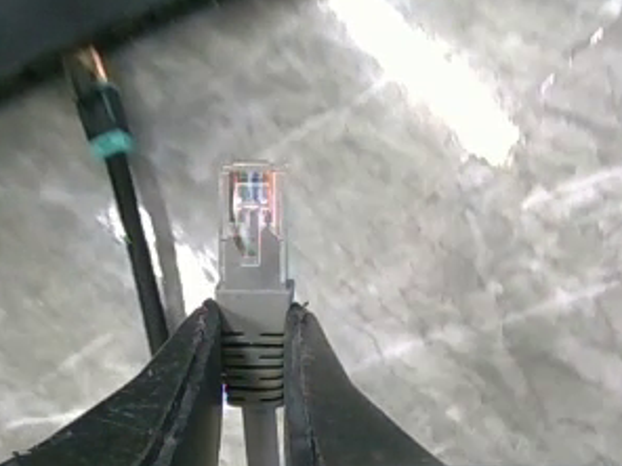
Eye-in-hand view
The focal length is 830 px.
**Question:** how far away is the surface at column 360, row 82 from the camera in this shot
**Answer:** 24.8 cm

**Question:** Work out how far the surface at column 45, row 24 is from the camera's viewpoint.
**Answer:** 24.4 cm

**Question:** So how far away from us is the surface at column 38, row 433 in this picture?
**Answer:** 26.0 cm

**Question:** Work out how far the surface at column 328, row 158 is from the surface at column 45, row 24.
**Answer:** 9.4 cm

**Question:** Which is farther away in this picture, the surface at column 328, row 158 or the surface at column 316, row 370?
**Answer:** The surface at column 328, row 158

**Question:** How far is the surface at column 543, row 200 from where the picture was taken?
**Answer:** 23.5 cm

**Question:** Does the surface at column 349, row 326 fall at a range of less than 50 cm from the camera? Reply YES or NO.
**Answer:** YES

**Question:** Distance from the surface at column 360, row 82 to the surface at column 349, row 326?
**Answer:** 7.3 cm

